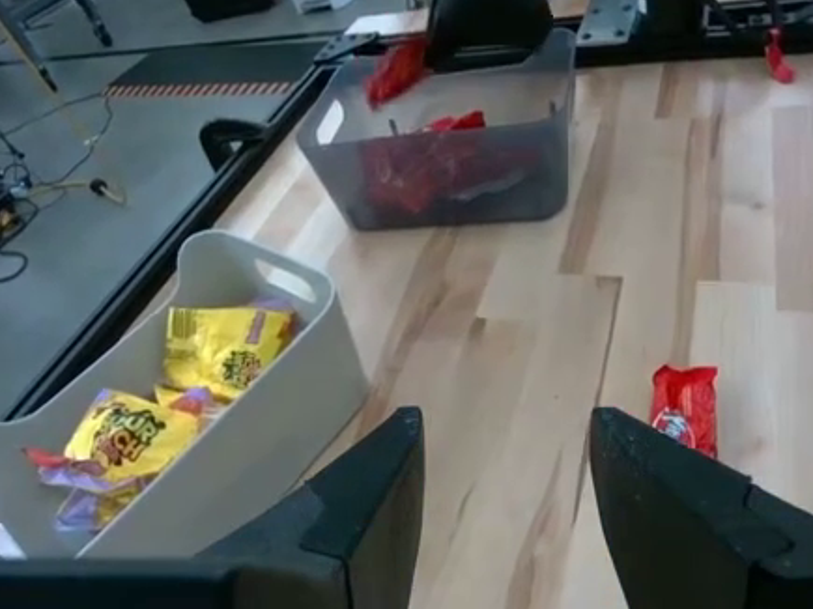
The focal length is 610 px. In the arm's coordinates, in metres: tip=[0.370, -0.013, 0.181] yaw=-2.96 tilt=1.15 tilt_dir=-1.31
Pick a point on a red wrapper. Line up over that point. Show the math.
Red wrapper: pixel (683, 387)
Spot straight below the gripper: below the image
Gap right in the image ≈ 0.076 m
Gap up in the image ≈ 0.130 m
Image right, in the arm's axes = (cos(yaw), sin(yaw)) = (cos(-2.96), sin(-2.96)) = (-0.984, -0.181)
Image up, in the arm's axes = (-sin(yaw), cos(yaw)) = (0.181, -0.984)
Move = gap right · image right + gap up · image up = 0.076 · (-0.984, -0.181) + 0.130 · (0.181, -0.984) = (-0.051, -0.142) m
New position = tip + move = (0.370, -0.013) + (-0.051, -0.142) = (0.319, -0.155) m
Distance to move = √((-0.051)² + (-0.142)²) = 0.151 m
Already lined up (within 0.02 m)? 0.151 ≥ 0.02, so no
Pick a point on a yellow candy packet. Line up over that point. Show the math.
Yellow candy packet: pixel (227, 340)
Spot straight below the gripper: below the image
Gap right in the image ≈ -0.176 m
Gap up in the image ≈ 0.189 m
Image right, in the arm's axes = (cos(yaw), sin(yaw)) = (cos(-2.96), sin(-2.96)) = (-0.984, -0.181)
Image up, in the arm's axes = (-sin(yaw), cos(yaw)) = (0.181, -0.984)
Move = gap right · image right + gap up · image up = -0.176 · (-0.984, -0.181) + 0.189 · (0.181, -0.984) = (0.207, -0.154) m
New position = tip + move = (0.370, -0.013) + (0.207, -0.154) = (0.577, -0.167) m
Distance to move = √(0.207² + (-0.154)²) = 0.258 m
Already lined up (within 0.02 m)? 0.258 ≥ 0.02, so no
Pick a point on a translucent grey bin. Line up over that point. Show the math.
Translucent grey bin: pixel (408, 178)
Spot straight below the gripper: below the image
Gap right in the image ≈ -0.067 m
Gap up in the image ≈ 0.316 m
Image right, in the arm's axes = (cos(yaw), sin(yaw)) = (cos(-2.96), sin(-2.96)) = (-0.984, -0.181)
Image up, in the arm's axes = (-sin(yaw), cos(yaw)) = (0.181, -0.984)
Move = gap right · image right + gap up · image up = -0.067 · (-0.984, -0.181) + 0.316 · (0.181, -0.984) = (0.123, -0.299) m
New position = tip + move = (0.370, -0.013) + (0.123, -0.299) = (0.493, -0.312) m
Distance to move = √(0.123² + (-0.299)²) = 0.323 m
Already lined up (within 0.02 m)? 0.323 ≥ 0.02, so no
